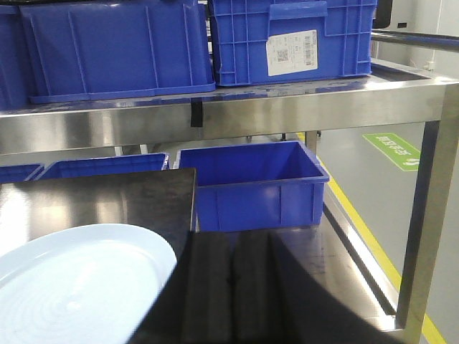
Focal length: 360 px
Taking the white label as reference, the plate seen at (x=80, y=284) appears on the left side in the photo.
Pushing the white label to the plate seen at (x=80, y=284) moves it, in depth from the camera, closer
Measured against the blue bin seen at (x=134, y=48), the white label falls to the right in the image.
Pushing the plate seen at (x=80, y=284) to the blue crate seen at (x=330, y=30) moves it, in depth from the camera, farther
